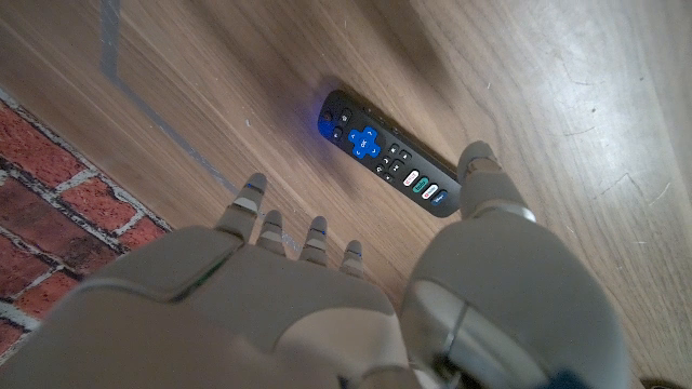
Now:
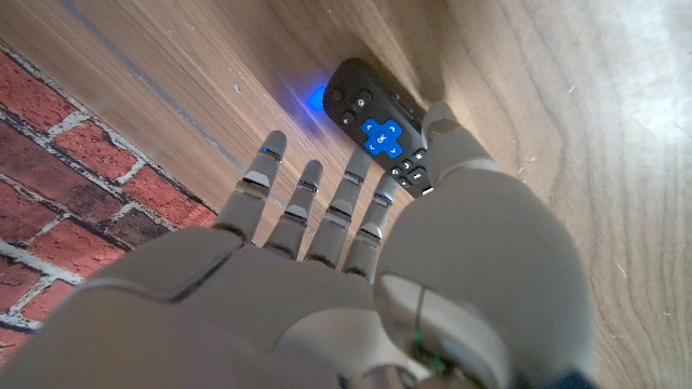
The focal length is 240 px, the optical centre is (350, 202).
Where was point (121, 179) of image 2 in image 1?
[119, 231]
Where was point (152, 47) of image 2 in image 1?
[178, 98]
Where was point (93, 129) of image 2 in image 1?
[99, 184]
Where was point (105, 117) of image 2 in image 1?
[113, 172]
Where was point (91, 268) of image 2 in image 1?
hidden
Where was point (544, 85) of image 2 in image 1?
[472, 86]
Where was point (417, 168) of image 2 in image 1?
[395, 160]
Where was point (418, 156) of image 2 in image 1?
[392, 150]
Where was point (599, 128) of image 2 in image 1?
[514, 110]
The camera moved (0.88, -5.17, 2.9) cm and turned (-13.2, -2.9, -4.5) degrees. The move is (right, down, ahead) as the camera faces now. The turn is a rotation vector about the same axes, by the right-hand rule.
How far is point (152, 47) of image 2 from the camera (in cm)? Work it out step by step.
Match in image 1: (178, 98)
Lens distortion: small, but non-square pixels can throw off triangulation
Depth ≈ 21.3 cm
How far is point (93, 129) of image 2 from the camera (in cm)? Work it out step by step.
Match in image 1: (99, 184)
Lens distortion: small
Without the rotation = (99, 184) rotated by (13.2, 2.9, 4.5) degrees = (115, 109)
Parallax in x = 115 - 93 = 22 px
Pixels from centre = 115 - 350 = -235 px
Depth = (focal length * move right - pixels from centre * move ahead) / parallax = (240 * 0.88 - (-235) * 2.9) / 22 = (211.2 - (-681.5)) / 22 = 892.7 / 22 = 40.6 cm
